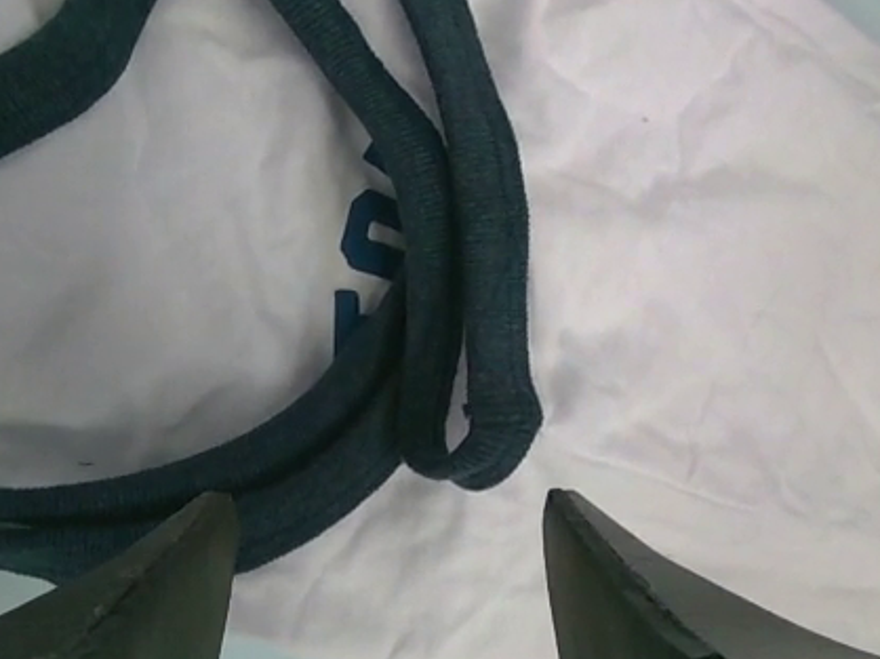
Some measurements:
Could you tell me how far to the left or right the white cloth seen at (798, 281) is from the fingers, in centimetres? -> 12.5 cm right
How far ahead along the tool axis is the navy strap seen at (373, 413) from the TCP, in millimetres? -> ~44 mm
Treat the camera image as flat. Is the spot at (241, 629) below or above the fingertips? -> below
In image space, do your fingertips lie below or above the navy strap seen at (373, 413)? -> below
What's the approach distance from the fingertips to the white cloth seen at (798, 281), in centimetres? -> ~10.1 cm
